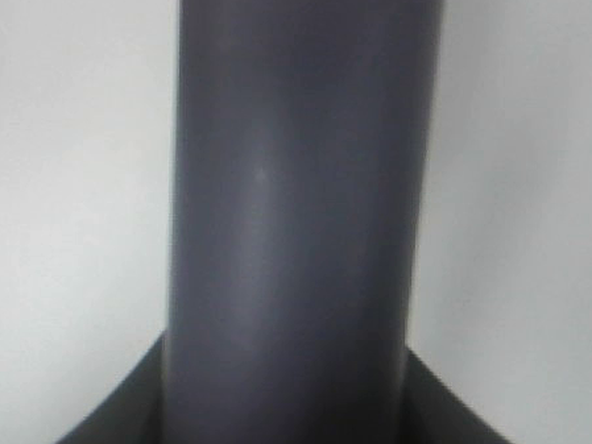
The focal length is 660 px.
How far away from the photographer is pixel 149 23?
34.2 cm

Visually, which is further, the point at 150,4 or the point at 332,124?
the point at 150,4

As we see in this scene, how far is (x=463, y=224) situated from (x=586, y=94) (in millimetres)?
91

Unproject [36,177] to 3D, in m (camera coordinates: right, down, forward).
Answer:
(-0.140, -0.024, 0.352)

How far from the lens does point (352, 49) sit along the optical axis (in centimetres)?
7.8

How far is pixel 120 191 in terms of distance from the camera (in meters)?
0.352

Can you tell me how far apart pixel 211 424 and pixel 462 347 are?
0.973 feet

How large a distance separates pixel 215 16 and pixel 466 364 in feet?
1.041

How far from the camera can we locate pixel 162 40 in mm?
343

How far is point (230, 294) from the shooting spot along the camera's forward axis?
8.2 centimetres

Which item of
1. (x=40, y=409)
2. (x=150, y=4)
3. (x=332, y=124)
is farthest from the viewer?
(x=40, y=409)

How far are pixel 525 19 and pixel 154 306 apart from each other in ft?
0.809

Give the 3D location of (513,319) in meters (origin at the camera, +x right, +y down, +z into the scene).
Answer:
(0.116, 0.052, 0.359)

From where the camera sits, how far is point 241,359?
3.25 inches

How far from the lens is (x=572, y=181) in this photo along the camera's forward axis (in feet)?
1.151

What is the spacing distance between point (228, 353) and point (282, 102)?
0.032m

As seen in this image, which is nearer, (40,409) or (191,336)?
(191,336)

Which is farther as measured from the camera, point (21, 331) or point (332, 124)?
point (21, 331)

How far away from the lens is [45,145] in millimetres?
350

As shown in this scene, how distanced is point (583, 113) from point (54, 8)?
28.1cm

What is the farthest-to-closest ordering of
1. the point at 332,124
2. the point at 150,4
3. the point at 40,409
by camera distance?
the point at 40,409, the point at 150,4, the point at 332,124

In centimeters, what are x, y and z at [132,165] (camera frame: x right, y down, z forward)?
(-8.8, -3.0, 35.1)

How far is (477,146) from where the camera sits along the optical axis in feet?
1.145
